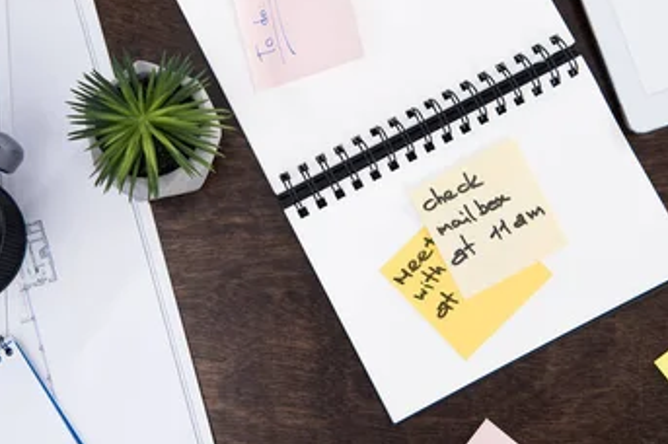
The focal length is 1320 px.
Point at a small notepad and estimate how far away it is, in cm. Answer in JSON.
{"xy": [435, 121], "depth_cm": 80.5}
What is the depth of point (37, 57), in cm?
81.8
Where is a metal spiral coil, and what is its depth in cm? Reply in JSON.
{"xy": [429, 123], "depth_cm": 80.4}
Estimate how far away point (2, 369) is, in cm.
81.0
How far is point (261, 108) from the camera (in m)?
0.810
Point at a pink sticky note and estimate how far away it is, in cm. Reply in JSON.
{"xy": [296, 18], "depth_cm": 80.9}
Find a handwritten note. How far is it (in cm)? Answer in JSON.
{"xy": [448, 296], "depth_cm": 80.3}
